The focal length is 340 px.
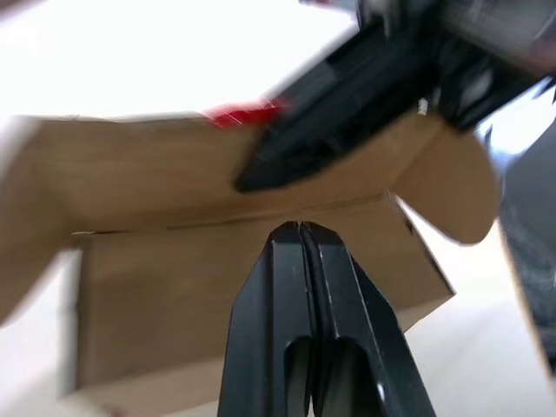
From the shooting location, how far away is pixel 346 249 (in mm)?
75

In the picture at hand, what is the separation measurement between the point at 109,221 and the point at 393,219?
144mm

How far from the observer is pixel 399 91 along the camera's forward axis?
11.3 centimetres

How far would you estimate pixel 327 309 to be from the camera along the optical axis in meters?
0.06

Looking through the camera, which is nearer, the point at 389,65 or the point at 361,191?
the point at 389,65

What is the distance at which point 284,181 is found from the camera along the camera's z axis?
0.14m

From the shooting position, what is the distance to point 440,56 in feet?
0.34

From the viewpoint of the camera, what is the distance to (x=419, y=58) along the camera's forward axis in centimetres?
10.8

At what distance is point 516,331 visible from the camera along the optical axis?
0.736 ft

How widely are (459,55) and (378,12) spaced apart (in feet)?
0.11

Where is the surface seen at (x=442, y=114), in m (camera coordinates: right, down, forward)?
(0.054, -0.031, 0.112)

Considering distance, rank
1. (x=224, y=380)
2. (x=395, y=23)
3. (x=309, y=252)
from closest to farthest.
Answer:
(x=224, y=380) < (x=309, y=252) < (x=395, y=23)

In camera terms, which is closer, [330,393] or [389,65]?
[330,393]

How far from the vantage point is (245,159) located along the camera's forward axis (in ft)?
0.46

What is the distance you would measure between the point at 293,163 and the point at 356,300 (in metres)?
0.07

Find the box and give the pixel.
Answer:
(175, 286)

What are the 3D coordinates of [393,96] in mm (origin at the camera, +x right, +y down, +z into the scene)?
(39, -38, 114)

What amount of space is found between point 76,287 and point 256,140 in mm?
91
